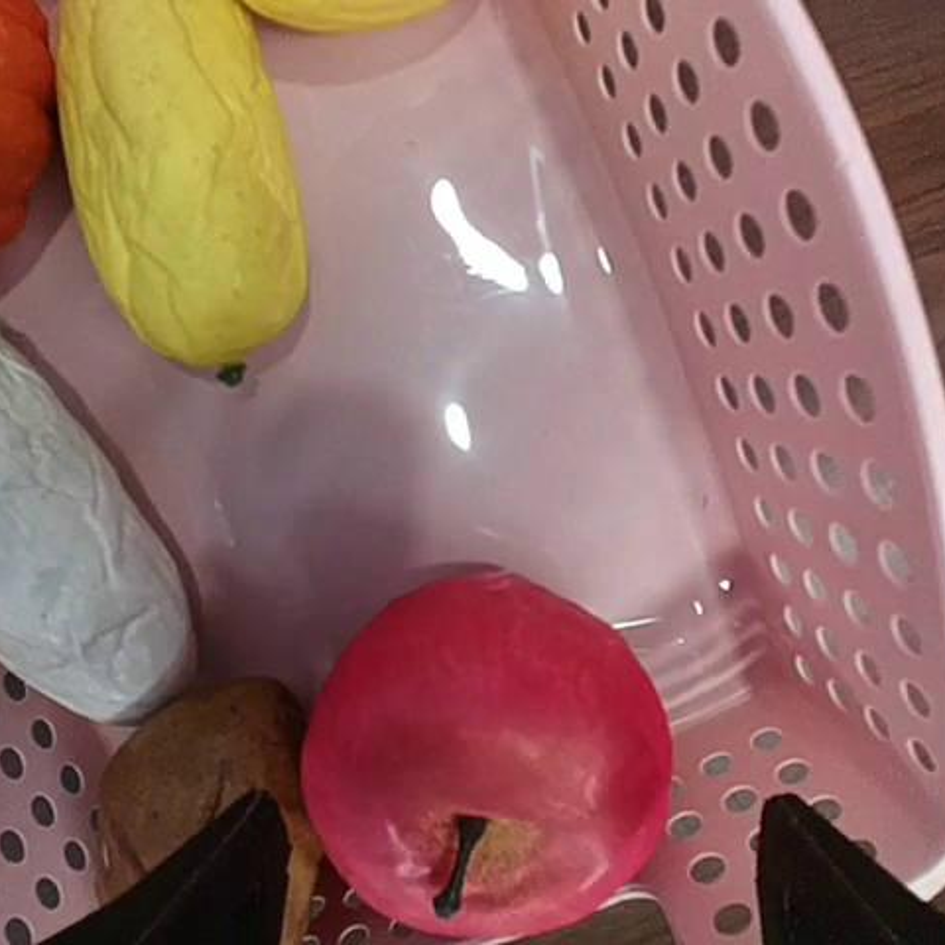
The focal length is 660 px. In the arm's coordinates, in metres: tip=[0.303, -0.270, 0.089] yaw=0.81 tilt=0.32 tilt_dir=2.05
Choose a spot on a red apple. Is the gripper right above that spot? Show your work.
Red apple: at (487, 762)
Spot straight below the gripper: (515, 798)
Gap right in the picture ≈ -0.005 m
Gap up in the picture ≈ 0.006 m
Picture right, in the arm's axes = (cos(yaw), sin(yaw)) = (cos(0.81), sin(0.81)) = (0.689, 0.724)
Picture up, in the arm's axes = (-sin(yaw), cos(yaw)) = (-0.724, 0.689)
Move = gap right × picture right + gap up × picture up = -0.005 × (0.689, 0.724) + 0.006 × (-0.724, 0.689) = (-0.008, 0.001) m
New position = tip + move = (0.303, -0.270) + (-0.008, 0.001) = (0.295, -0.269) m
Length of the move = √((-0.008)² + 0.001²) = 0.008 m
Lined up (within 0.02 m)? 0.008 < 0.02, so yes
